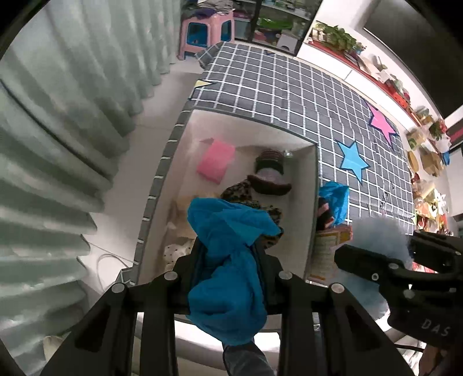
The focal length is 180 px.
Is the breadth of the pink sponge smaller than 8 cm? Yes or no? Yes
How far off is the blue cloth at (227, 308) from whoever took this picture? Approximately 6.3 cm.
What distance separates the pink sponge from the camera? 29.1 cm, roughly.
